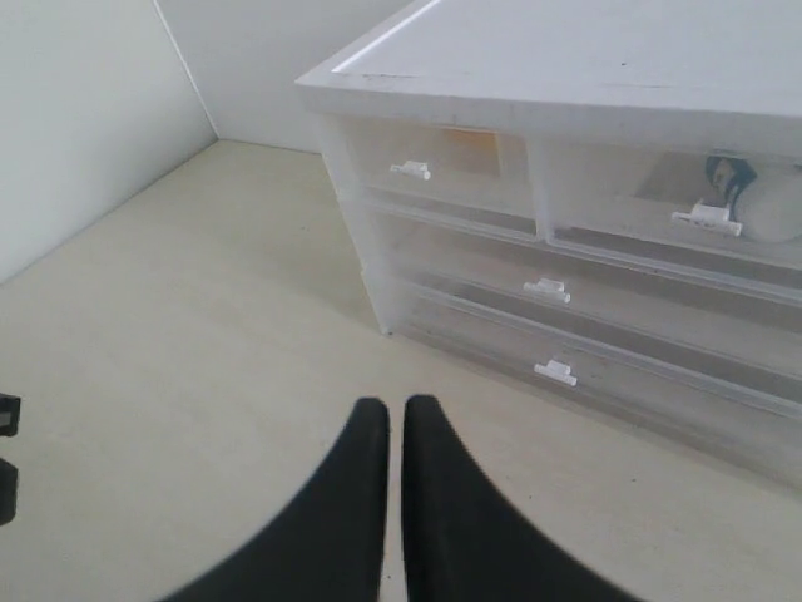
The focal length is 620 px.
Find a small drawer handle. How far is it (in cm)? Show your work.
Position in the image: (555, 370)
Opposite edges: (538, 364), (575, 378)
Span in pixels = sqrt((575 - 538)**2 + (378 - 364)**2) = 40 px
Physical span ~ 2.8 cm
Depth = focal length * physical span / span in pixels = 620 * 2.8 / 40 = 43.4 cm
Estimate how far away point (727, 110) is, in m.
0.258
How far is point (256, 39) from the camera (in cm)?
82.3
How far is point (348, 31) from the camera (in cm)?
71.2
